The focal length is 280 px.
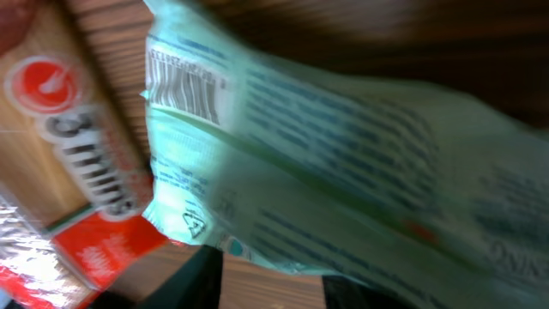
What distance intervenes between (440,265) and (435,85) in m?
0.044

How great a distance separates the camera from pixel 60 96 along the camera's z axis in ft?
0.308

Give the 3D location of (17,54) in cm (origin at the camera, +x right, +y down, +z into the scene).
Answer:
(-7.8, -3.0, 8.4)

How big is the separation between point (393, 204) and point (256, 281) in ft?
0.417

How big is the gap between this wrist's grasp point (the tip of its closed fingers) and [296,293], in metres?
0.079

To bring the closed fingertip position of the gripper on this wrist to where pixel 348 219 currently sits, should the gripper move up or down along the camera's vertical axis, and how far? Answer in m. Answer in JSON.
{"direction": "up", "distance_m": 0.017}

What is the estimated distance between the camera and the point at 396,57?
65 mm

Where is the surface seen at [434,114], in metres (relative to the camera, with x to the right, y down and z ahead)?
(0.037, -0.009, 0.063)

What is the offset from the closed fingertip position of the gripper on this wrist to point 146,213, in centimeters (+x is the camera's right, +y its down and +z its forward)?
(-5.6, -0.8, 2.9)

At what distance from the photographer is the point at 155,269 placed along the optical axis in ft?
0.789

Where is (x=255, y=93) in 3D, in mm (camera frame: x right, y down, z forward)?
(-5, -16, 76)

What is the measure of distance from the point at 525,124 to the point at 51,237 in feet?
0.506

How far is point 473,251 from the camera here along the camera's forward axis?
0.066 metres

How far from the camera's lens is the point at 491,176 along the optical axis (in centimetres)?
6.3

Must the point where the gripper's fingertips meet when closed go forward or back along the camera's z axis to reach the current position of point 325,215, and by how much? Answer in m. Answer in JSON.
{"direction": "back", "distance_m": 0.020}

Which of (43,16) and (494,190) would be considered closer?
(494,190)

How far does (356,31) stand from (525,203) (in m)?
0.055

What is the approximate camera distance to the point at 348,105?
6.8cm

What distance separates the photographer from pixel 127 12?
0.294 ft

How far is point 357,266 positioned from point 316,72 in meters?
0.051

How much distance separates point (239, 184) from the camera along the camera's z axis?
82 millimetres

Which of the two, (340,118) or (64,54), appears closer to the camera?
(340,118)

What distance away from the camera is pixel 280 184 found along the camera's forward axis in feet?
0.258

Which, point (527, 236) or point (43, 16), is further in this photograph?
point (43, 16)
